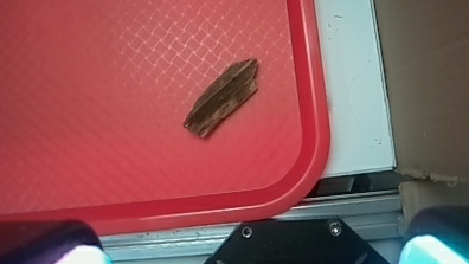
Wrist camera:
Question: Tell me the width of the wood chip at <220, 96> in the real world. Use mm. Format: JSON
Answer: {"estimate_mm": 27}

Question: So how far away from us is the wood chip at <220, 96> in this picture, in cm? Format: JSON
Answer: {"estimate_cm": 29.0}

